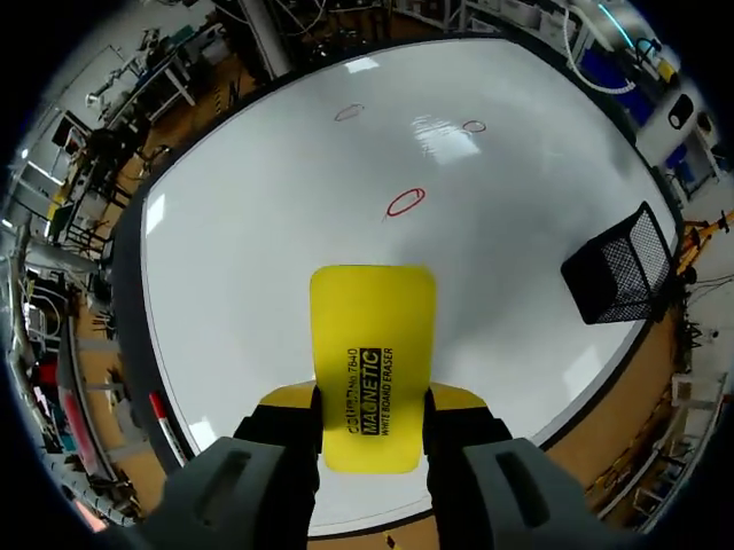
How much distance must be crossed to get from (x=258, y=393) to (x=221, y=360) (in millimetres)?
54

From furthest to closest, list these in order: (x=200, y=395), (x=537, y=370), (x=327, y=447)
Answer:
(x=200, y=395), (x=537, y=370), (x=327, y=447)

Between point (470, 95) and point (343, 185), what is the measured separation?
9.11 inches

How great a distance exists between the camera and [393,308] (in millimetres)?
91

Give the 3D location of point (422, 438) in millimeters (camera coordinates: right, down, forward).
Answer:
(21, 67, 85)

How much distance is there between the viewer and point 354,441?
0.291 ft

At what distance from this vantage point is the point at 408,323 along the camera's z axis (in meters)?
0.09

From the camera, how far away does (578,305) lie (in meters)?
0.17

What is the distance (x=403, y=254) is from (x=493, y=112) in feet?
0.79

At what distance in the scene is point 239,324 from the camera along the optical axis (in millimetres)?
210

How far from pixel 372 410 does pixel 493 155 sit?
0.27 m

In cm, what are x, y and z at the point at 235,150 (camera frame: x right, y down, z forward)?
(-19.2, -18.2, 26.3)

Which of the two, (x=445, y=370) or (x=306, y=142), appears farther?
(x=306, y=142)

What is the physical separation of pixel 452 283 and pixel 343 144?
7.44 inches

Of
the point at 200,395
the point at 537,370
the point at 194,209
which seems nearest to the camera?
the point at 537,370

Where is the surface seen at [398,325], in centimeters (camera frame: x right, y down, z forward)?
(1.0, 1.7, 9.1)

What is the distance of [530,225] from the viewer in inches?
7.83

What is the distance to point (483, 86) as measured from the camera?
24.6 centimetres

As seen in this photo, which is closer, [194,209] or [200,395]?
[200,395]

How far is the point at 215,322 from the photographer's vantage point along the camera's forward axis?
214mm

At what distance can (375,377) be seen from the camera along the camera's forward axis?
0.295ft

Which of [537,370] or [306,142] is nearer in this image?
[537,370]

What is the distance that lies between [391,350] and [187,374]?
265 millimetres
